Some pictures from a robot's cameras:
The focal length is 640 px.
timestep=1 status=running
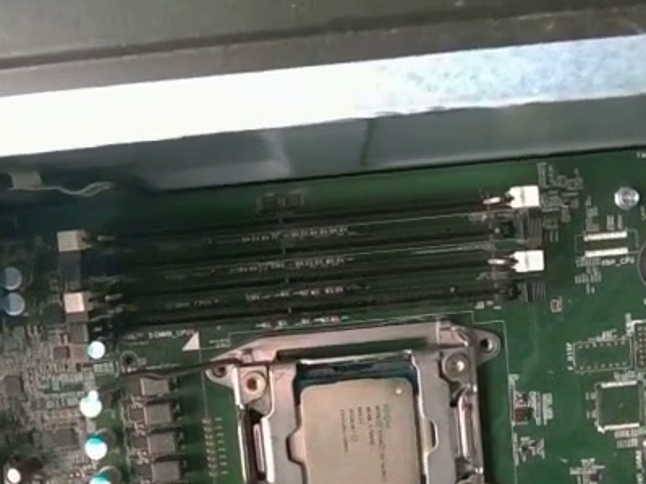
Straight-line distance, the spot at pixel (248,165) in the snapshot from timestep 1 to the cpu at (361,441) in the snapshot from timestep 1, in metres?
0.102 metres
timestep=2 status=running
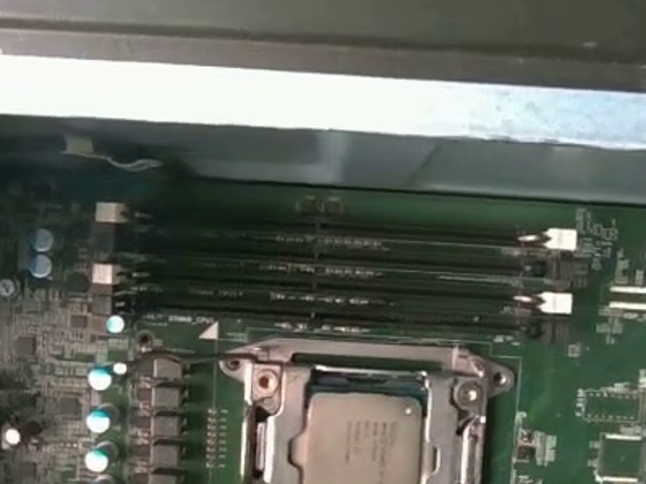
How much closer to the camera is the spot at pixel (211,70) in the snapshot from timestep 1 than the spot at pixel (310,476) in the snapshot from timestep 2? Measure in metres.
0.142 metres
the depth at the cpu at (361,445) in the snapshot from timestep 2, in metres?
0.218 metres
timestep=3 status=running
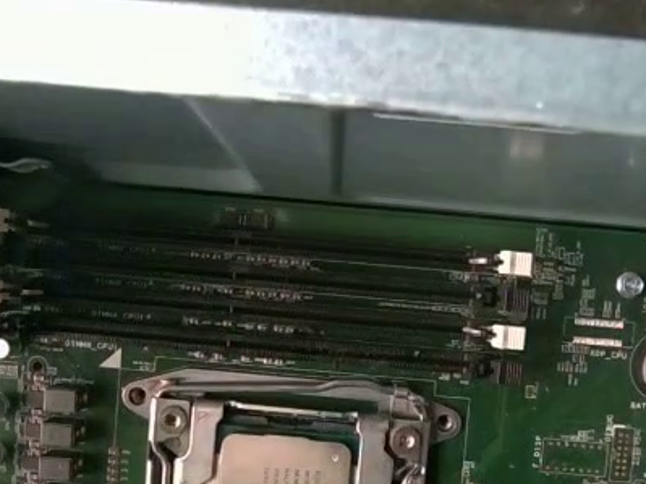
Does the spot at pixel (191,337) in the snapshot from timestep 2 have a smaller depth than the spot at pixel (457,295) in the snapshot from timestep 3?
No
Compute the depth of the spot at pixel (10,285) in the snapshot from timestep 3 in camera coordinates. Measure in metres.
0.186 metres
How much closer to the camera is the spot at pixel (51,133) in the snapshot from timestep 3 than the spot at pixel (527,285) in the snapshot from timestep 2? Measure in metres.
0.071 metres
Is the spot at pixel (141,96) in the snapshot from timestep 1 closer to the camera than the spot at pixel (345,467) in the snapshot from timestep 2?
Yes
